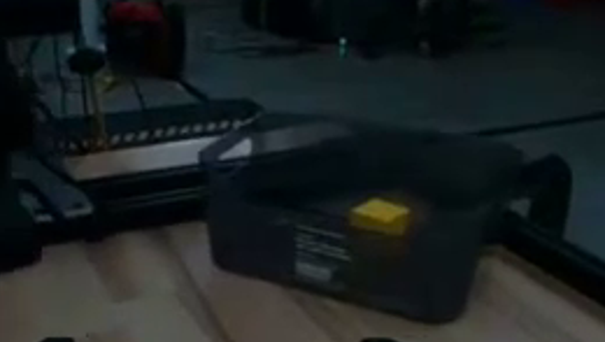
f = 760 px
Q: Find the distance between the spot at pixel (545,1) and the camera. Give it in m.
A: I'd say 5.809 meters.
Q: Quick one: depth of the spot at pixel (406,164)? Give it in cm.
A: About 62.1 centimeters from the camera.
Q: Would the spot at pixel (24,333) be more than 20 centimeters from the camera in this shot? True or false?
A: true
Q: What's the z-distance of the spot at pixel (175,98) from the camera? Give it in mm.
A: Its depth is about 3783 millimeters.
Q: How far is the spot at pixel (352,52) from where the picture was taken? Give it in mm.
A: Roughly 4946 millimeters.
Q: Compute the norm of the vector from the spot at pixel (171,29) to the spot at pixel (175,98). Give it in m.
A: Looks like 0.580 meters.
